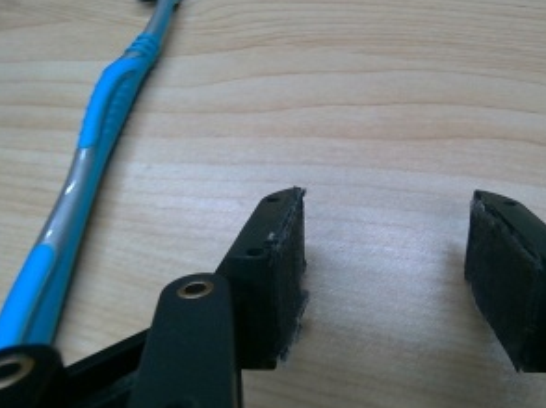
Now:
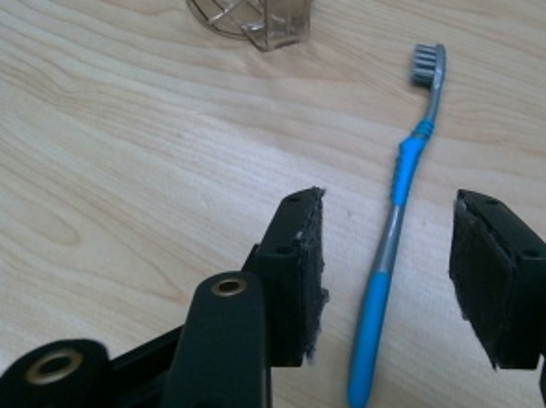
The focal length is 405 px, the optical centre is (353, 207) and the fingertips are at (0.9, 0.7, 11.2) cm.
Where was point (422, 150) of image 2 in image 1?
[142, 74]
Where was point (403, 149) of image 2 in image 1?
[105, 74]
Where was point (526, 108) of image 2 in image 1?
out of view
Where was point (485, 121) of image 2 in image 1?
[244, 23]
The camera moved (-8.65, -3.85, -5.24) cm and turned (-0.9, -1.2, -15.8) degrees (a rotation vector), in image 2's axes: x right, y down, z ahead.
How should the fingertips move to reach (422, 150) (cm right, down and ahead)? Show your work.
Match in image 1: (142, 74)
Lens distortion: small
Without the rotation = (142, 74) rotated by (0.9, 1.2, 15.8) degrees = (196, 17)
Disparity in x = 196 - 422 = -226 px
Pixels from centre = 196 - 353 = -157 px
Depth = (focal length * move right - pixels from centre * move ahead) / disparity = (405 * (-8.65) - (-157) * (-5.24)) / (-226) = (-3503.25 - 822.68) / (-226) = -4325.93 / (-226) = 19.1 cm
Right of the camera = (x - centre x) * depth / focal length = (422 - 353) * 19.1 / 405 = 3.3 cm
Down from the camera = (y - centre y) * depth / focal length = (150 - 207) * 19.1 / 405 = -2.7 cm
Offset = (right, down, depth) - fingertips = (3.3, -2.7, 19.1) - (0.9, 0.7, 11.2) = (2.4, -3.4, 7.9) cm
Is that point where the fingertips would close? no
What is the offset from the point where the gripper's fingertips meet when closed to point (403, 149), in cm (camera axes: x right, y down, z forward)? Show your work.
Match in image 1: (105, 74)
Lens distortion: small
Without the rotation = (105, 74) rotated by (0.9, 1.2, 15.8) degrees = (161, 7)
Disparity in x = 161 - 403 = -242 px
Pixels from centre = 161 - 353 = -192 px
Depth = (focal length * move right - pixels from centre * move ahead) / disparity = (405 * (-8.65) - (-192) * (-5.24)) / (-242) = (-3503.25 - 1006.08) / (-242) = -4509.33 / (-242) = 18.6 cm
Right of the camera = (x - centre x) * depth / focal length = (403 - 353) * 18.6 / 405 = 2.3 cm
Down from the camera = (y - centre y) * depth / focal length = (149 - 207) * 18.6 / 405 = -2.7 cm
Offset = (right, down, depth) - fingertips = (2.3, -2.7, 18.6) - (0.9, 0.7, 11.2) = (1.4, -3.4, 7.4) cm
Is that point where the fingertips would close? no
